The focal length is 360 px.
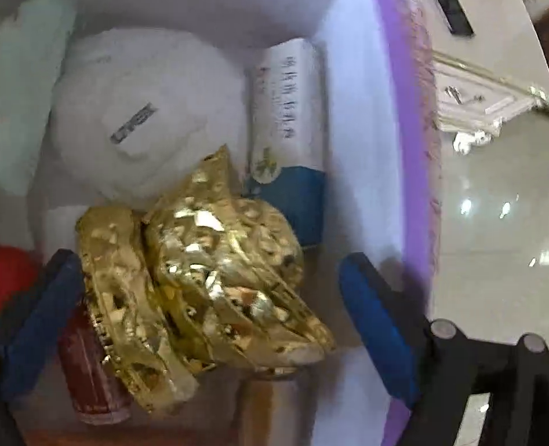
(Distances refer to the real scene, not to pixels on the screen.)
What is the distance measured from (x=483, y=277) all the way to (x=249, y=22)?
1.28 m

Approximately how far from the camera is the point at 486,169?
3.851 feet

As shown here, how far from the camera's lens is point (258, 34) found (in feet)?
0.58

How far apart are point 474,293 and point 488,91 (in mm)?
724

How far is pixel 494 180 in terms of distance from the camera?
1181mm

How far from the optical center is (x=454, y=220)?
1.11m

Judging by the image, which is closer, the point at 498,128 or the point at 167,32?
the point at 167,32

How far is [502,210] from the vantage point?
1185 mm

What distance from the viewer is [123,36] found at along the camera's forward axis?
0.16 meters

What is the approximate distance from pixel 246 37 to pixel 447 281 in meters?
1.13

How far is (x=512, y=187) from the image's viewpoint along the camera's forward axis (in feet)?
3.98

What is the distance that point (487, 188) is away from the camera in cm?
116.6

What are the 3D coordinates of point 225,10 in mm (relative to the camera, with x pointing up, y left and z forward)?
(106, 22, 155)

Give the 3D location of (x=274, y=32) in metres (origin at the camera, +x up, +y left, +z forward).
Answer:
(0.102, -0.003, 0.175)

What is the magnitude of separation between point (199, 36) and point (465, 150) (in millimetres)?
1173
